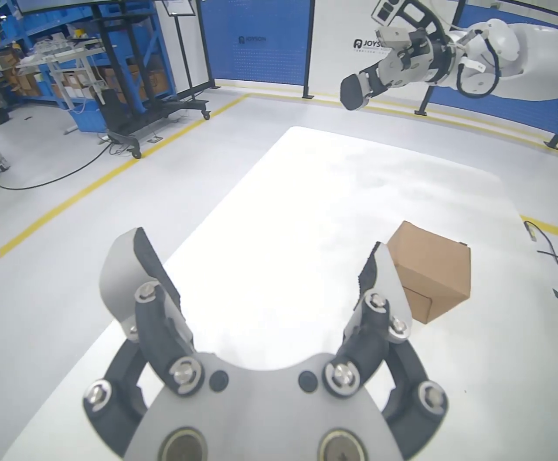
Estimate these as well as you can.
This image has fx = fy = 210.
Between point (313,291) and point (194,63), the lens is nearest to point (313,291).
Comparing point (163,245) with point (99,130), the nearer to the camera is point (163,245).
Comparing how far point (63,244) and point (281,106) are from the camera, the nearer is point (63,244).
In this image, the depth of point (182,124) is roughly 7 feet.
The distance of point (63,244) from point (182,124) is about 6 feet.
